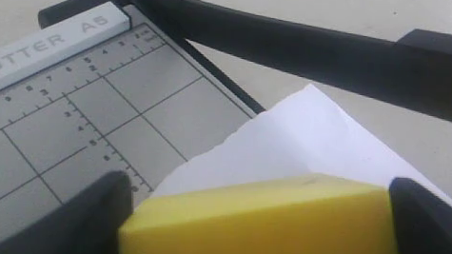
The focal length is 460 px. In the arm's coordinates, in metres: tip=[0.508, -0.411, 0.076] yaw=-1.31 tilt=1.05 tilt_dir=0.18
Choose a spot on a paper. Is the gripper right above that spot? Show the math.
Paper: pixel (304, 136)
Spot straight below the gripper: (260, 209)
Offset right in the picture ≈ 0.033 m
Offset up in the picture ≈ 0.075 m
Picture right, in the arm's axes = (cos(yaw), sin(yaw)) = (cos(-1.31), sin(-1.31)) = (0.258, -0.966)
Picture up, in the arm's axes = (-sin(yaw), cos(yaw)) = (0.966, 0.258)
Move = offset right × picture right + offset up × picture up = 0.033 × (0.258, -0.966) + 0.075 × (0.966, 0.258) = (0.081, -0.013) m
Target = tip + move = (0.508, -0.411) + (0.081, -0.013) = (0.589, -0.424) m
Length of the move = √(0.081² + (-0.013)²) = 0.082 m
Lined up (within 0.02 m)? 0.082 ≥ 0.02, so no
